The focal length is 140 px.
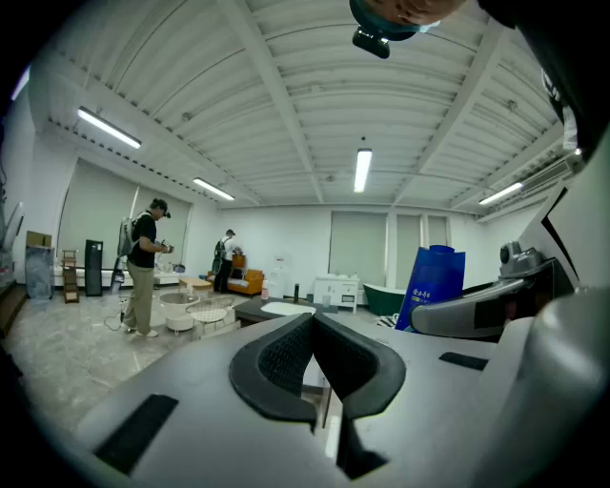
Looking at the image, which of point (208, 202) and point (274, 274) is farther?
point (208, 202)

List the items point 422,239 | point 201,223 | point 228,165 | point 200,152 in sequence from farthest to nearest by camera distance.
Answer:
point 201,223 > point 422,239 > point 228,165 > point 200,152

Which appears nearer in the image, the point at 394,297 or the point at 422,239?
the point at 394,297

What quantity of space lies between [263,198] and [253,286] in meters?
2.546

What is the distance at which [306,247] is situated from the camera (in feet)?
12.666

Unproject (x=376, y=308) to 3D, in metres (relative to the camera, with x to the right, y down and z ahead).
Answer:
(1.530, 1.454, 2.811)

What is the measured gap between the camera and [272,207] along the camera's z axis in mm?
4271

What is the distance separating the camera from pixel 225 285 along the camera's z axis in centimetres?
353.1

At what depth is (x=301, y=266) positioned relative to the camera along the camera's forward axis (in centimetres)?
380.7

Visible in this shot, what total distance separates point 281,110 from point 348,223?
10.015 feet

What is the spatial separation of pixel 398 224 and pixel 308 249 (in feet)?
8.278

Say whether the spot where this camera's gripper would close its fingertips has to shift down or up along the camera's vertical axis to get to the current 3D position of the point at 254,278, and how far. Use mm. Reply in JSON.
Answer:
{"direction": "down", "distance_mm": 903}

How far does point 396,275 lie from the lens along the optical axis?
3.252 meters

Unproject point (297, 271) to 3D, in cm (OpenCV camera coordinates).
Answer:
(-22.2, 78.1, 380.8)

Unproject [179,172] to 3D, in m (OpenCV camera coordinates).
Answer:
(-3.057, -1.677, 2.612)

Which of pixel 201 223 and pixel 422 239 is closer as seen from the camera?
pixel 422 239

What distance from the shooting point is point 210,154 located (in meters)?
2.106

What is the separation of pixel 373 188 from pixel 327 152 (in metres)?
1.567

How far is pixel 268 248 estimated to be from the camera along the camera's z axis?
13.440ft

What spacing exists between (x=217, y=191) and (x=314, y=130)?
2487 mm

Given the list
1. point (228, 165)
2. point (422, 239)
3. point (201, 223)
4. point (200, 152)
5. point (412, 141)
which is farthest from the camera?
point (201, 223)

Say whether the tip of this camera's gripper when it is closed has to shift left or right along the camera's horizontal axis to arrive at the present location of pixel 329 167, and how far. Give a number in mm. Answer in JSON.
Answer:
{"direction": "right", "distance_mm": 421}

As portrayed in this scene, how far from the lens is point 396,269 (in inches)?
129.03

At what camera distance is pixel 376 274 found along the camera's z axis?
3.413m

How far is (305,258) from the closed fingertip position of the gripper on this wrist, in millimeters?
3730

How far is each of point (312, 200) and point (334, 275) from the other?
2.062m

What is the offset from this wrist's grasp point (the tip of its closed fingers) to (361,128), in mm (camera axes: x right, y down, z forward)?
(716, -1542, 1407)
